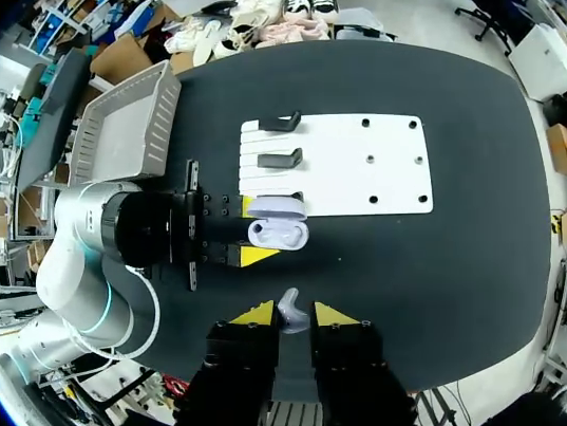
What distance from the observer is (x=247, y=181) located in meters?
0.343

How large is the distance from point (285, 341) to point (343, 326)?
30.1 centimetres

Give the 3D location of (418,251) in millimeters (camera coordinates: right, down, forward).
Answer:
(206, 58, 292)

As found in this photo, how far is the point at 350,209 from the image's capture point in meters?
0.311

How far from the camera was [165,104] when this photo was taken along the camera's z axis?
14.05 inches

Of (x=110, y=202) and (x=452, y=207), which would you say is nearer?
(x=110, y=202)

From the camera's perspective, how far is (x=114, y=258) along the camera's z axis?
5.97 inches

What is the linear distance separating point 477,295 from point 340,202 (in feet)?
1.016

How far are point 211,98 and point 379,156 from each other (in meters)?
0.326

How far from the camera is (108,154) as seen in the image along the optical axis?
443 mm

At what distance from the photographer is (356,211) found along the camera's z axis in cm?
30.9

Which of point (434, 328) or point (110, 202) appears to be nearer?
point (110, 202)

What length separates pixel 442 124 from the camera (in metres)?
0.292

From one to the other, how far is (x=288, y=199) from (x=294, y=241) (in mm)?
34

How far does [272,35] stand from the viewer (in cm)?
56.3

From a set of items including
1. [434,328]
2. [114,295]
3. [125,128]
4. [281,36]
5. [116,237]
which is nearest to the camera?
[116,237]

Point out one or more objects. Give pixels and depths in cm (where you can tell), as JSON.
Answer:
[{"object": "open case", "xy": [279, 230], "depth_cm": 18.1}, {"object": "small lavender earbud", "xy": [291, 310]}]

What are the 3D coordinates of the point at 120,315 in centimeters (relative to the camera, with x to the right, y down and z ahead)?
(-24.9, 15.2, 24.4)
